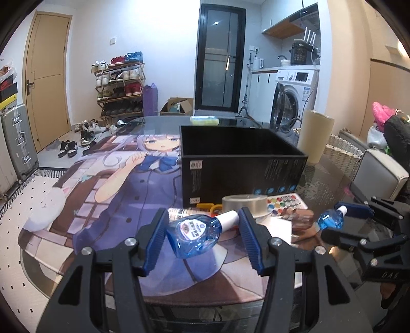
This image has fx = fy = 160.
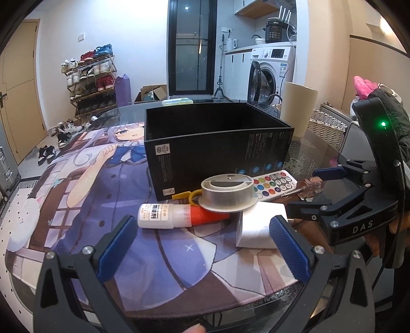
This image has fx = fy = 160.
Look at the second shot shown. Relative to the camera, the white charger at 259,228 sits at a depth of 0.1 meters.
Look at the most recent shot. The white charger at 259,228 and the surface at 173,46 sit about 2.8 meters from each other.
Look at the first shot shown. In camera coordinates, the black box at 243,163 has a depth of 0.2 meters.
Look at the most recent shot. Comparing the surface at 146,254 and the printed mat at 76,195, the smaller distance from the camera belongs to the surface at 146,254.
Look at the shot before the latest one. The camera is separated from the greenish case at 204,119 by 0.5 meters.
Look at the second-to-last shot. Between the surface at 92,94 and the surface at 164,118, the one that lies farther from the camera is the surface at 92,94.
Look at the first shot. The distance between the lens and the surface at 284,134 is 0.5 meters.
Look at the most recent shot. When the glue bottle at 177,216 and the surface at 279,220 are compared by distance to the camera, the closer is the surface at 279,220.
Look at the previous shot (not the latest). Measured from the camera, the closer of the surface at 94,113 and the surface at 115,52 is the surface at 115,52.
